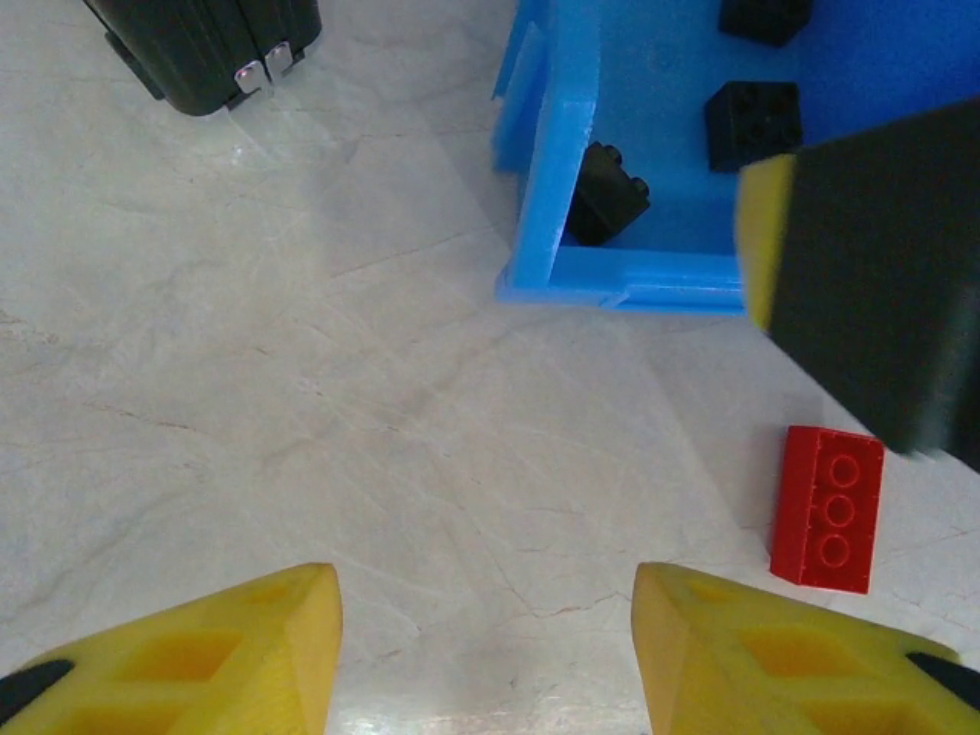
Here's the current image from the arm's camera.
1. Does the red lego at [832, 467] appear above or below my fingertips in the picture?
above
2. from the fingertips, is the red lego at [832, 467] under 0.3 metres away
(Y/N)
Y
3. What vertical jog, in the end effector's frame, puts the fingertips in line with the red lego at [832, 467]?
down: 0.070 metres
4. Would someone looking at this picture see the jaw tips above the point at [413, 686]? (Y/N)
Y
